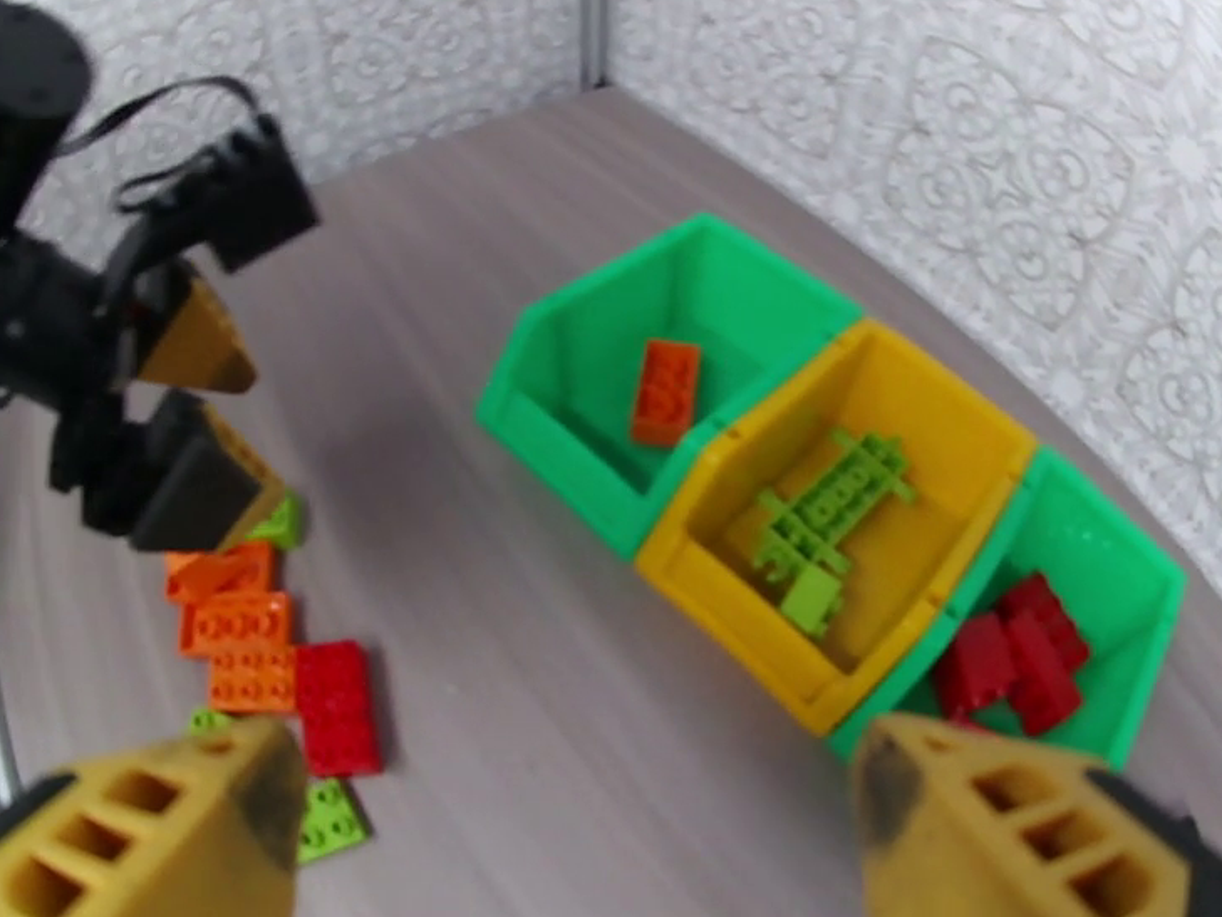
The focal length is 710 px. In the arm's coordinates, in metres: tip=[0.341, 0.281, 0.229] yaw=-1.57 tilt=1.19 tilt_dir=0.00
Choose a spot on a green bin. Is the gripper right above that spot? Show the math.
Green bin: at (1122, 565)
Where the gripper would land: (595, 866)
Gap right in the image ~ 0.277 m
Gap up in the image ~ 0.100 m
Image right, in the arm's axes = (cos(yaw), sin(yaw)) = (cos(-1.57), sin(-1.57)) = (0.001, -1.000)
Image up, in the arm's axes = (-sin(yaw), cos(yaw)) = (1.000, 0.001)
Move = gap right * image right + gap up * image up = 0.277 * (0.001, -1.000) + 0.100 * (1.000, 0.001) = (0.100, -0.277) m
Goal = tip + move = (0.341, 0.281) + (0.100, -0.277) = (0.441, 0.004) m
Length of the move = sqrt(0.100**2 + (-0.277)**2) = 0.294 m
Lined up (within 0.02 m)? 0.294 >= 0.02, so no
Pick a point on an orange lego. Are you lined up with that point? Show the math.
Orange lego: at (664, 391)
Where the gripper would land: (595, 866)
Gap right in the image ~ 0.040 m
Gap up in the image ~ 0.249 m
Image right, in the arm's axes = (cos(yaw), sin(yaw)) = (cos(-1.57), sin(-1.57)) = (0.001, -1.000)
Image up, in the arm's axes = (-sin(yaw), cos(yaw)) = (1.000, 0.001)
Move = gap right * image right + gap up * image up = 0.040 * (0.001, -1.000) + 0.249 * (1.000, 0.001) = (0.249, -0.040) m
Goal = tip + move = (0.341, 0.281) + (0.249, -0.040) = (0.590, 0.241) m
Length of the move = sqrt(0.249**2 + (-0.040)**2) = 0.252 m
Lined up (within 0.02 m)? 0.252 >= 0.02, so no
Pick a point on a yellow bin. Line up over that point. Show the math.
Yellow bin: at (931, 406)
Where the gripper would land: (595, 866)
Gap right in the image ~ 0.181 m
Gap up in the image ~ 0.208 m
Image right, in the arm's axes = (cos(yaw), sin(yaw)) = (cos(-1.57), sin(-1.57)) = (0.001, -1.000)
Image up, in the arm's axes = (-sin(yaw), cos(yaw)) = (1.000, 0.001)
Move = gap right * image right + gap up * image up = 0.181 * (0.001, -1.000) + 0.208 * (1.000, 0.001) = (0.208, -0.181) m
Goal = tip + move = (0.341, 0.281) + (0.208, -0.181) = (0.549, 0.100) m
Length of the move = sqrt(0.208**2 + (-0.181)**2) = 0.276 m
Lined up already (within 0.02 m)? 0.276 >= 0.02, so no
